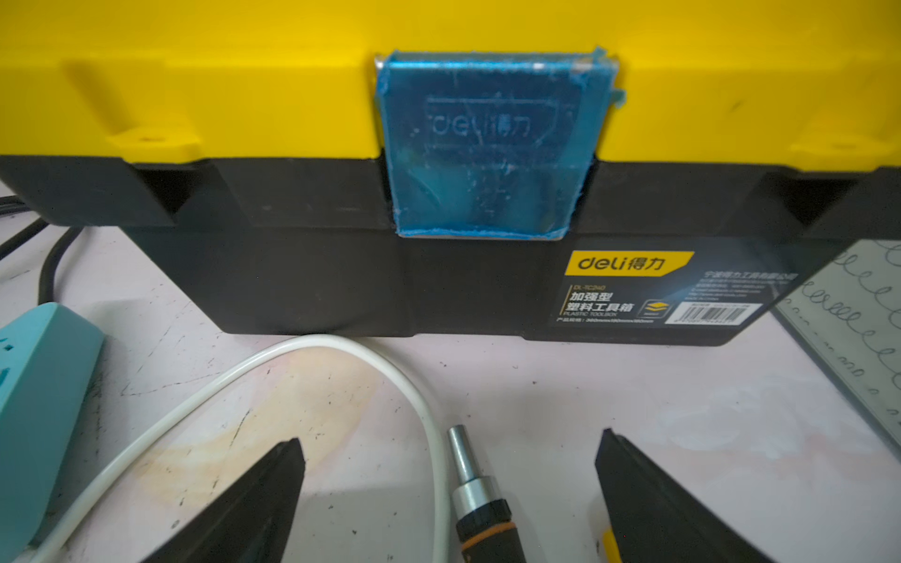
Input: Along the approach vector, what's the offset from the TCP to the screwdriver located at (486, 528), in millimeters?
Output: about 11 millimeters
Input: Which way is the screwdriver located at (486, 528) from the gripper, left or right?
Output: right
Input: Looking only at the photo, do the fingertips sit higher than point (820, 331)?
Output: no
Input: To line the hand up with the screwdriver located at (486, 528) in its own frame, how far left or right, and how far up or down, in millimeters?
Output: 16 millimeters to the right / 59 millimeters down
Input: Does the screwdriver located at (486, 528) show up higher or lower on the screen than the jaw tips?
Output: lower
